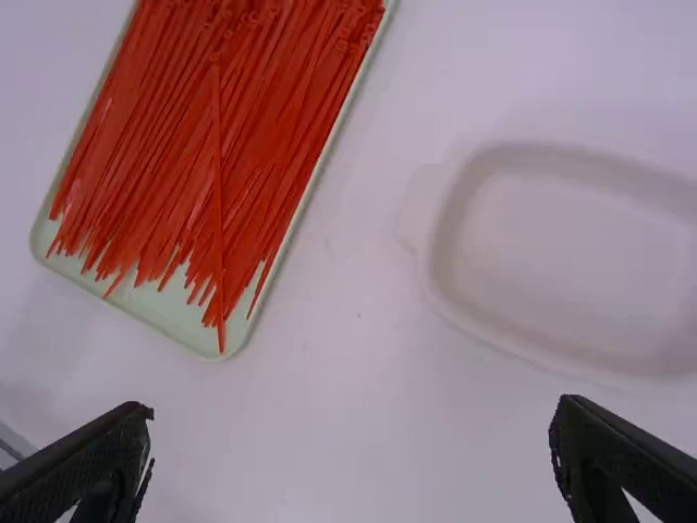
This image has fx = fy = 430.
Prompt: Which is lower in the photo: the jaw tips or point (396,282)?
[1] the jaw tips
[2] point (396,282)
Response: 1

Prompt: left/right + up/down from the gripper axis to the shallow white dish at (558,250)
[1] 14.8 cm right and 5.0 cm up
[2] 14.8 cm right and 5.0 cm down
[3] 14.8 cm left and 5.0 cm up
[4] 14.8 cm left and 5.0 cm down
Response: 2

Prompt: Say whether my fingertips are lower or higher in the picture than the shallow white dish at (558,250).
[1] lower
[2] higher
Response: 1

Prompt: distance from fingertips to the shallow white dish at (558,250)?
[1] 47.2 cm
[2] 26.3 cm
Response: 2

